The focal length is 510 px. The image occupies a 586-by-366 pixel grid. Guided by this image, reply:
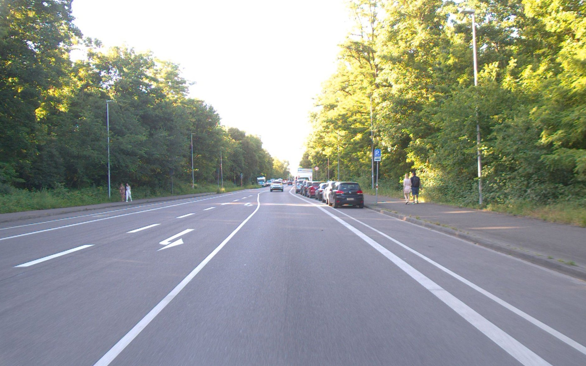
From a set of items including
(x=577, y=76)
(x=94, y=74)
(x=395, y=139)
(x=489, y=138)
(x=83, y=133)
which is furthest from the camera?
(x=94, y=74)

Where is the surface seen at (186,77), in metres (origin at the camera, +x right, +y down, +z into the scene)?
(-15.93, -14.97, 75.85)

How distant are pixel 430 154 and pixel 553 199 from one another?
50.2ft

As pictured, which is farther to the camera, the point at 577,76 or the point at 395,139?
the point at 395,139

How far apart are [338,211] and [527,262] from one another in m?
15.7

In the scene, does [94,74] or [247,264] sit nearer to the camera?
[247,264]

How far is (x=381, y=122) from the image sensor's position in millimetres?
38612

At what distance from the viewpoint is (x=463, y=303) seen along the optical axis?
6546mm

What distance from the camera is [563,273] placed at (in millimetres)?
8745

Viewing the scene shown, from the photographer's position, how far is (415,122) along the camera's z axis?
1391 inches

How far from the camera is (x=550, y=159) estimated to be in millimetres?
16100

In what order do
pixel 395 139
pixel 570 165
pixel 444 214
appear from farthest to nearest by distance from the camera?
pixel 395 139 > pixel 444 214 > pixel 570 165

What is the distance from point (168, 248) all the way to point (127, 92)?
45894 mm

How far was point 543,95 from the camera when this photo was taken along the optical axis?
2163 centimetres

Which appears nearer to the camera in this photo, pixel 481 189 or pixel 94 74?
pixel 481 189

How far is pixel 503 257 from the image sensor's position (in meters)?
10.6

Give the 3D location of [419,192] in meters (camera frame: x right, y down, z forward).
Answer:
(7.33, 0.50, 29.23)

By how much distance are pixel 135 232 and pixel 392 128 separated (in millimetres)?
25567

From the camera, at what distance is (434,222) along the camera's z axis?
1743 cm

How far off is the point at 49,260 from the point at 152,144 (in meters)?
42.5

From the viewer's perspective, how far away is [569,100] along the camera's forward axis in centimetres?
1822

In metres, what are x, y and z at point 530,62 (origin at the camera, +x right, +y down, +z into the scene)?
(12.25, -5.94, 26.01)

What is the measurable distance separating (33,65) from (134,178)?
20687 mm
